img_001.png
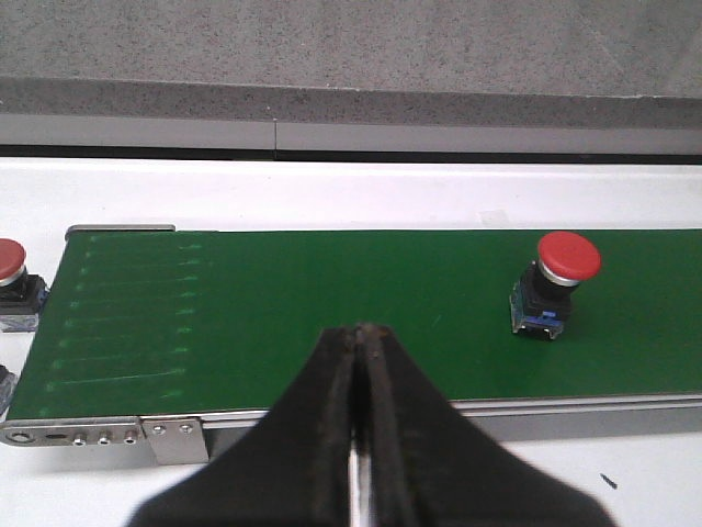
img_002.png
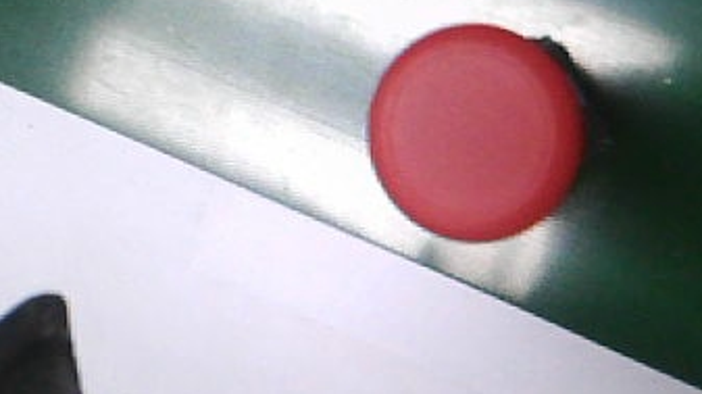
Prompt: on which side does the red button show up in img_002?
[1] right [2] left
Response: [1] right

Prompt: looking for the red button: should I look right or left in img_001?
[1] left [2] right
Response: [2] right

